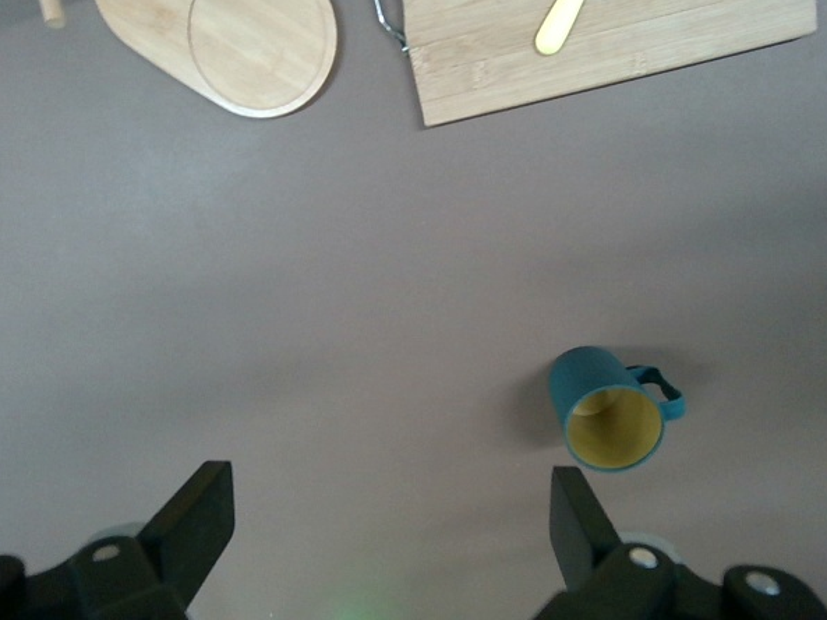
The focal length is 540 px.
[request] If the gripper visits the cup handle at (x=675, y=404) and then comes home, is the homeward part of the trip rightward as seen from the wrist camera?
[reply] No.
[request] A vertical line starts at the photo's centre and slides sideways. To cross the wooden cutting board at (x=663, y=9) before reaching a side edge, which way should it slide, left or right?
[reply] Right.
